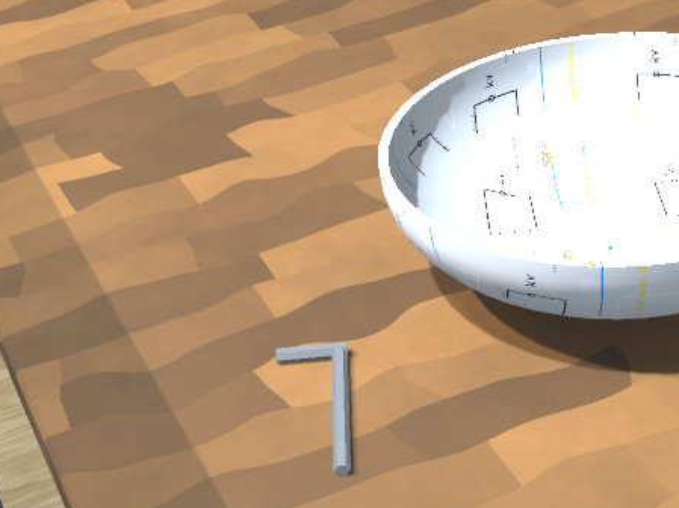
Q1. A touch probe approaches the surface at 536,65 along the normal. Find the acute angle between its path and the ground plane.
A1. ~8 deg

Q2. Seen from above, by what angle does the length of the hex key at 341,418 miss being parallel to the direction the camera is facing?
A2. ~3 deg

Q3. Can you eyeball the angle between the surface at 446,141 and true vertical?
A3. ~34 deg

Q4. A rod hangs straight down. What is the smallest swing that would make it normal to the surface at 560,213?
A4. ~0 deg

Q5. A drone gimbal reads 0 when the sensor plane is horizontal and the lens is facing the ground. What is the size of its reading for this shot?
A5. ~57 deg

